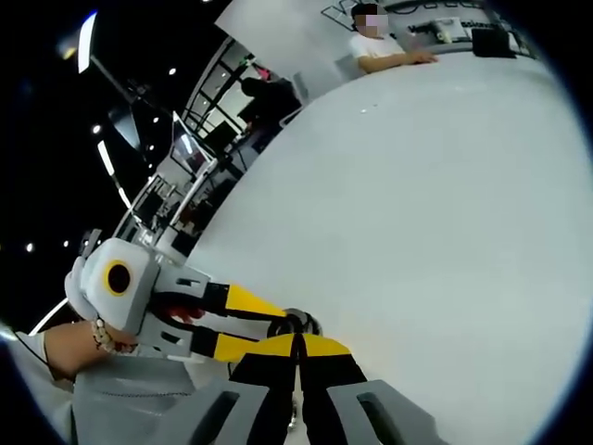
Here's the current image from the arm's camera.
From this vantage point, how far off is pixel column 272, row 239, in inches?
10.3 in
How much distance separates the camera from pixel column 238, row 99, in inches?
113.7 in
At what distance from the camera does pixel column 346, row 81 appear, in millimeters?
1647 mm
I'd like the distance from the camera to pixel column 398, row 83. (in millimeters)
365 mm
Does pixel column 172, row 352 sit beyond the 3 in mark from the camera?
yep
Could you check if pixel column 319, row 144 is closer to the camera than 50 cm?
yep
